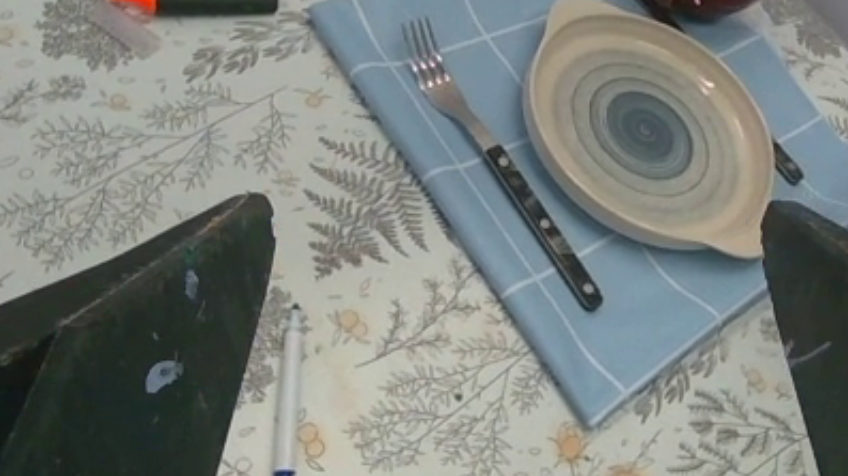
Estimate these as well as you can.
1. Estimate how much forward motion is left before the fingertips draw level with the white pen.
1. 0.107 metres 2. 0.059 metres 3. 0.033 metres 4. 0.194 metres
2.
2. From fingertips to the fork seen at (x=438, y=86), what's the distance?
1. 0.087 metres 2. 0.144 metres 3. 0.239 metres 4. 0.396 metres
4.
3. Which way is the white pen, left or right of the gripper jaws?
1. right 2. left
2.
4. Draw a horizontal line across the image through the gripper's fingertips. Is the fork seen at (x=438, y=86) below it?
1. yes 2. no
2.
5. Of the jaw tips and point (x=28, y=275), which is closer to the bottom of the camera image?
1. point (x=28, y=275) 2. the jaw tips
1.
